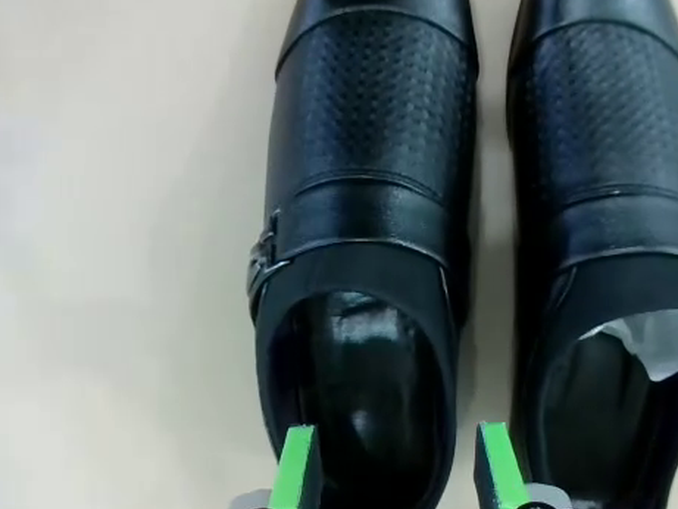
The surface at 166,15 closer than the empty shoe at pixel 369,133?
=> no
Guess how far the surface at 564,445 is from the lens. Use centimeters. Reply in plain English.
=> The photo places the surface at 564,445 at a depth of 17.5 cm.
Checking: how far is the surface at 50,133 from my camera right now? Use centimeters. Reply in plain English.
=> The surface at 50,133 sits 26.7 cm from the camera.
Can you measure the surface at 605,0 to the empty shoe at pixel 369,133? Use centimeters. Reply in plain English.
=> Straight-line distance, the surface at 605,0 to the empty shoe at pixel 369,133: 10.8 cm.
